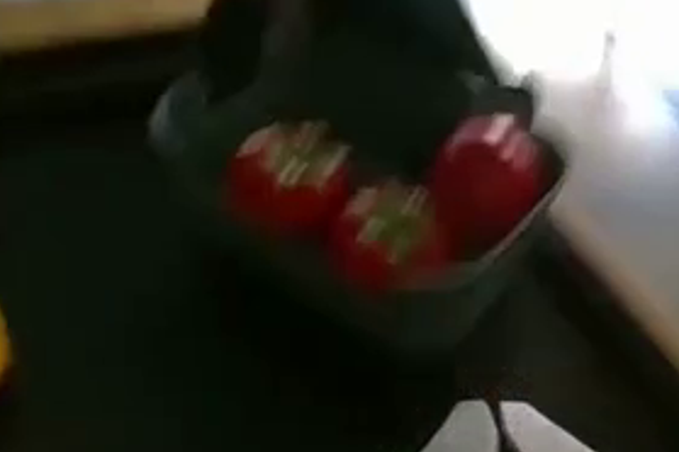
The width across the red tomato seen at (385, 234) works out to 55 mm.
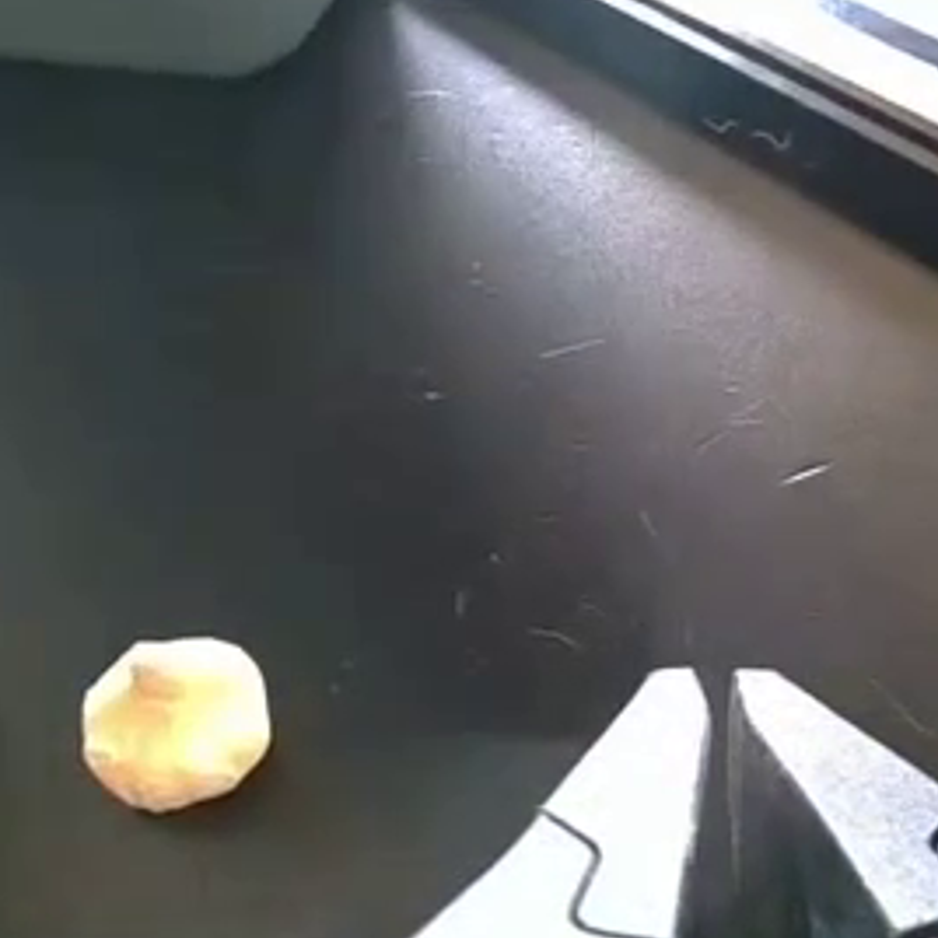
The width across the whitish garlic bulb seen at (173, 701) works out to 34 mm.
